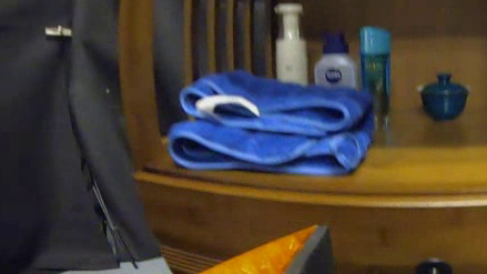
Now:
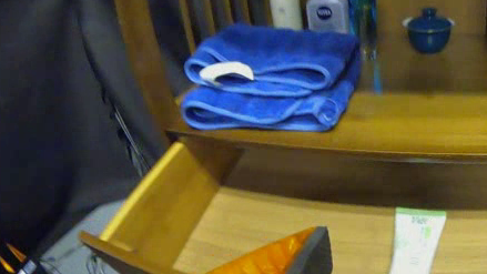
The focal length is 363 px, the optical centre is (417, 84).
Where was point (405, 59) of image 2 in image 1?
[419, 128]
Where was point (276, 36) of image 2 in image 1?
[284, 86]
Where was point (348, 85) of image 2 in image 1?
[366, 137]
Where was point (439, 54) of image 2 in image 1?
[455, 122]
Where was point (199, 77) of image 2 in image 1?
[195, 107]
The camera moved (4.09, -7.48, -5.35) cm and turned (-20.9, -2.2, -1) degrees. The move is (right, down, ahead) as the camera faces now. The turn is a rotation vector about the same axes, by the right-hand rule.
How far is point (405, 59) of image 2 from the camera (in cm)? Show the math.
In image 1: (419, 128)
Lens distortion: too large to triangulate
Depth by eye ≈ 52.1 cm
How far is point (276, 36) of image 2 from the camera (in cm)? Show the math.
In image 1: (284, 86)
Lens distortion: too large to triangulate
Depth by eye ≈ 43.2 cm
